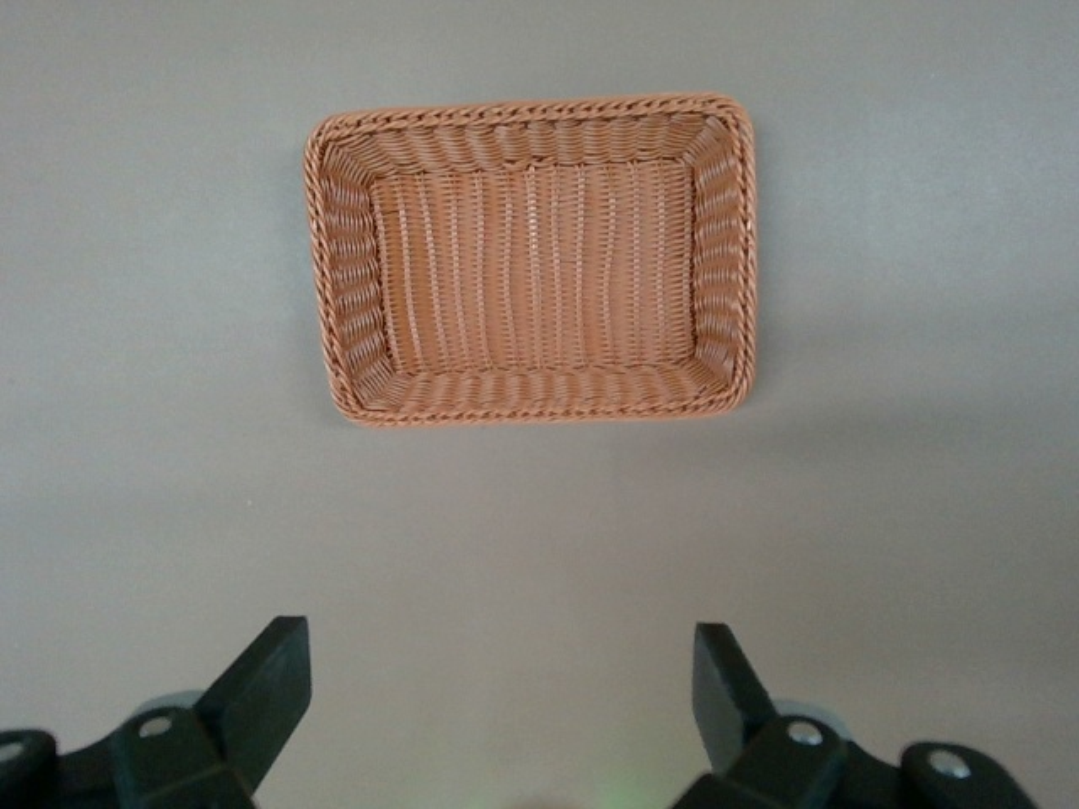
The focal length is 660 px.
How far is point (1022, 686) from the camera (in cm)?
63.1
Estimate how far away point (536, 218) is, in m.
0.55
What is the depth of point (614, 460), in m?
0.60
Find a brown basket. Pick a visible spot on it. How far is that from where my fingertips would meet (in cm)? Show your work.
Where the fingertips would meet: at (503, 658), depth ~ 16.4 cm
Brown basket: at (530, 260), depth ~ 56.1 cm
Ahead = object depth - fingertip depth = 56.1 - 16.4 = 39.7 cm
Right of the fingertips ~ -0.2 cm
Down from the fingertips ~ -19.2 cm
Straight-line distance = sqrt(ahead**2 + right**2 + down**2) = sqrt(39.7**2 + (-0.2)**2 + (-19.2)**2) = 44.1 cm
